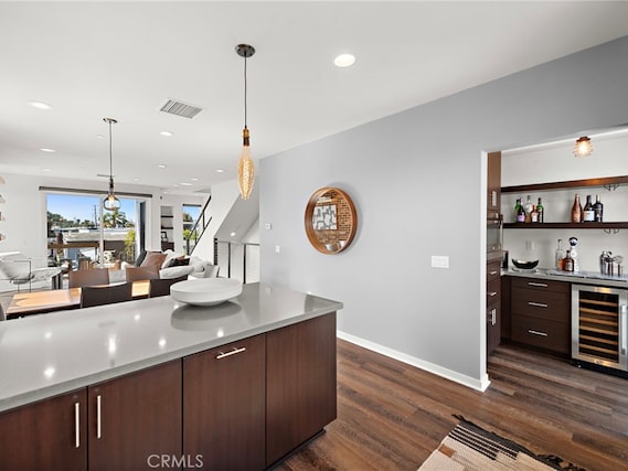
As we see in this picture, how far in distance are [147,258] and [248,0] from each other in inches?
242

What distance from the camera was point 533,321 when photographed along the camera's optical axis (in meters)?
3.35

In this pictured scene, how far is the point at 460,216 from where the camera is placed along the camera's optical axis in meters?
2.72

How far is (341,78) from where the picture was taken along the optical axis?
2396 millimetres

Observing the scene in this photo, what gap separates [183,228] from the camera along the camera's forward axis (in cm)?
1008

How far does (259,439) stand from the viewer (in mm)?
1576

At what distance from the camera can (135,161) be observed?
202 inches

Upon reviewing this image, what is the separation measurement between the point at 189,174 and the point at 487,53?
5.87m

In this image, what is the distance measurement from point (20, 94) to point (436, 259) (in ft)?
13.1

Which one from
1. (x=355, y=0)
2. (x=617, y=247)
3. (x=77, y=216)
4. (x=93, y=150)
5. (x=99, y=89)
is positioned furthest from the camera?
(x=77, y=216)

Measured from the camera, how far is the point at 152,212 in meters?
8.65

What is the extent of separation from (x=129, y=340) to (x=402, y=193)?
105 inches

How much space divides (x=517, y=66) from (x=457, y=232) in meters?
1.33

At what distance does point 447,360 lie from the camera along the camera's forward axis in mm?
2815

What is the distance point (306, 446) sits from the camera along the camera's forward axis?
1906 mm

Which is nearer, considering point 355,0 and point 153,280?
point 355,0

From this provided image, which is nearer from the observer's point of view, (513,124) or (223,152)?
(513,124)

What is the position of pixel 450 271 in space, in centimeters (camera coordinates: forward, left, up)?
(278, -125, -33)

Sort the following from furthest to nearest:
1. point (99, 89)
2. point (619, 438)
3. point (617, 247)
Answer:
1. point (617, 247)
2. point (99, 89)
3. point (619, 438)

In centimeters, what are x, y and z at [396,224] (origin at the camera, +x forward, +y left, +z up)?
(318, -87, 12)

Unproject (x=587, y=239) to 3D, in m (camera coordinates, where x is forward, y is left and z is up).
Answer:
(3.53, -3.10, -0.05)

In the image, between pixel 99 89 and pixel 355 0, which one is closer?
pixel 355 0

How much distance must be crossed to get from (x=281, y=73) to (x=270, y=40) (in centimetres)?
40
